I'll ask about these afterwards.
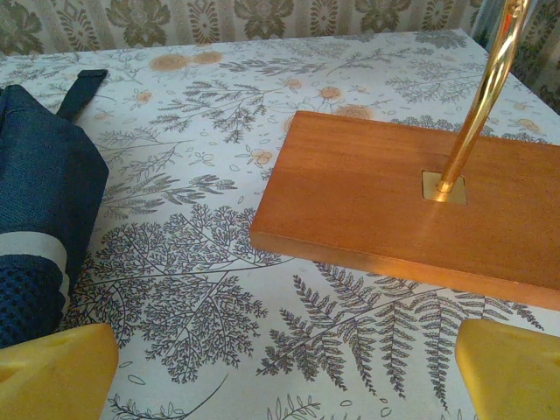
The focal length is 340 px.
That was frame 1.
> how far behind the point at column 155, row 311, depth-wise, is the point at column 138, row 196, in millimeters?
54 mm
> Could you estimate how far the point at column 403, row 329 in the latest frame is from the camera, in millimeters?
169 mm
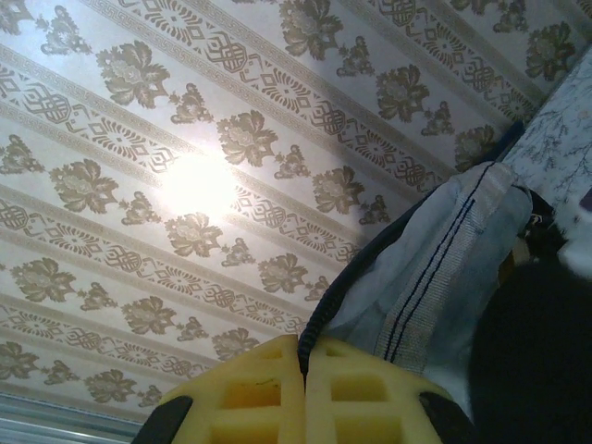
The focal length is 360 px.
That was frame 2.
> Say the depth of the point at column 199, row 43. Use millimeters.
380 mm
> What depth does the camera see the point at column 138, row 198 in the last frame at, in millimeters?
434 mm
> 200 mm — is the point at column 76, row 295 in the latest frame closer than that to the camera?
no
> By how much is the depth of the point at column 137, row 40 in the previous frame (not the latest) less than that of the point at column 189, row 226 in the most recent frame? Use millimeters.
61 mm
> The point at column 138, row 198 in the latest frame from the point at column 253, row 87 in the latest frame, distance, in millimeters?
191 mm
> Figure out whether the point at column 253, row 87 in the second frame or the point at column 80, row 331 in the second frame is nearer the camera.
the point at column 253, row 87 in the second frame
